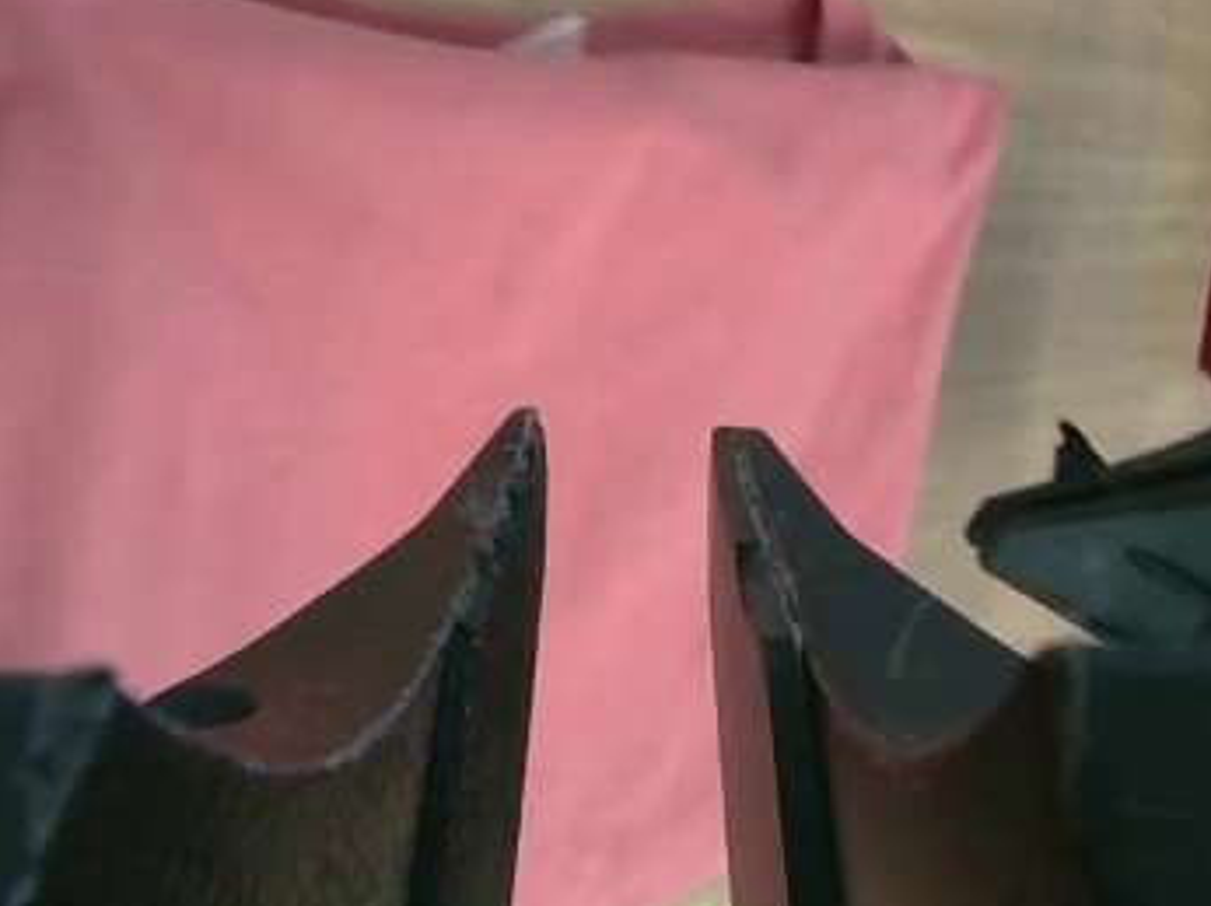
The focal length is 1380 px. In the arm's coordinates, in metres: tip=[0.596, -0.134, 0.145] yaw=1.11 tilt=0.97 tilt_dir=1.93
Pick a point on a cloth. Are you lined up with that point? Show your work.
Cloth: at (120, 260)
Going straight down, the gripper lands at: (202, 281)
Gap right in the image ≈ -0.013 m
Gap up in the image ≈ 0.006 m
Image right, in the arm's axes = (cos(yaw), sin(yaw)) = (cos(1.11), sin(1.11)) = (0.445, 0.896)
Image up, in the arm's axes = (-sin(yaw), cos(yaw)) = (-0.896, 0.445)
Move = gap right · image right + gap up · image up = -0.013 · (0.445, 0.896) + 0.006 · (-0.896, 0.445) = (-0.011, -0.009) m
Goal = tip + move = (0.596, -0.134) + (-0.011, -0.009) = (0.585, -0.143) m
Distance to move = √((-0.011)² + (-0.009)²) = 0.014 m
Lined up (within 0.02 m)? 0.014 < 0.02, so yes
